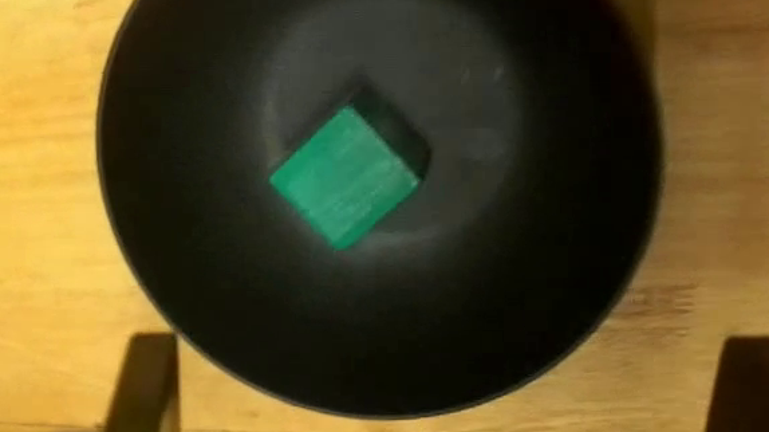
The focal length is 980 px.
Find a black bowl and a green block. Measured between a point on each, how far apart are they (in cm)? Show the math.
Black bowl: at (536, 281), depth ≈ 33.9 cm
Green block: at (347, 177), depth ≈ 34.3 cm
Offset across the image ≈ 7.4 cm
Depth offset = 34.3 − 33.9 = 0.4 cm
Distance = √(offset across the image² + depth offset²) = √(7.4² + 0.4²) = 7.4 cm
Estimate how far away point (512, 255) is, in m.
0.350
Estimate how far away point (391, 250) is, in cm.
37.4
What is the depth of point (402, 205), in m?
0.367
